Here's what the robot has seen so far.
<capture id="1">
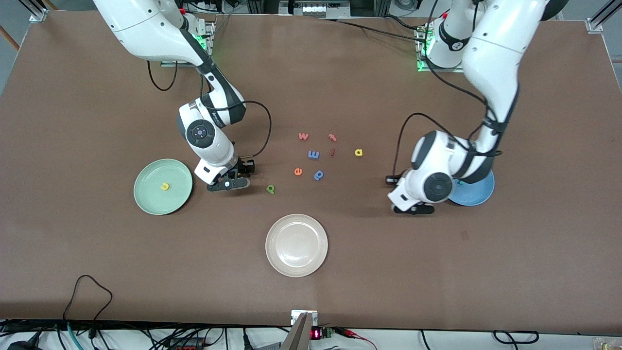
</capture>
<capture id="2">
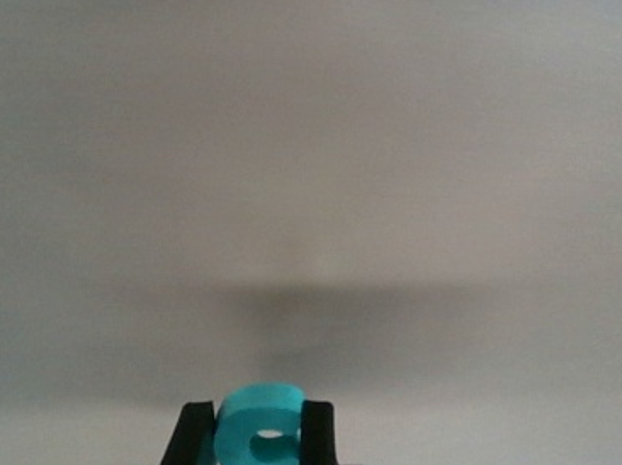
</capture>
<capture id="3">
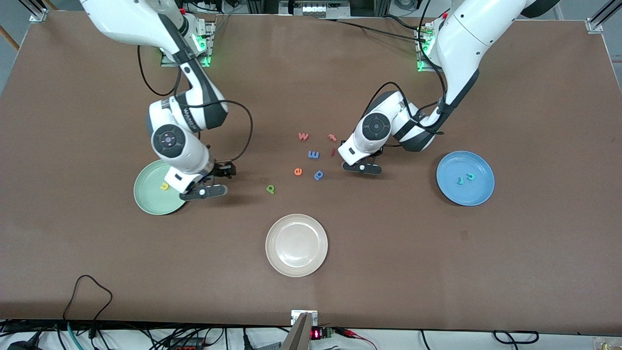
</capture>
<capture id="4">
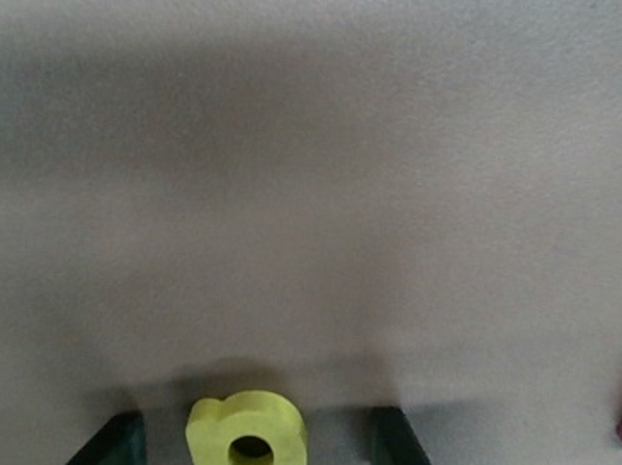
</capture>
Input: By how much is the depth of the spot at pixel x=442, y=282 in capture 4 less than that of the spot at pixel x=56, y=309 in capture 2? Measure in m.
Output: 0.028 metres
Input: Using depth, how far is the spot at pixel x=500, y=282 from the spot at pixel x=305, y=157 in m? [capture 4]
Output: about 0.051 metres
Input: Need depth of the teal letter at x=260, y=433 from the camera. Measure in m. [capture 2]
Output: about 0.152 metres
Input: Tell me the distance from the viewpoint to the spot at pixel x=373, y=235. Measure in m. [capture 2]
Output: about 0.159 metres
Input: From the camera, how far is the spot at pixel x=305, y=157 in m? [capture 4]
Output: about 0.130 metres
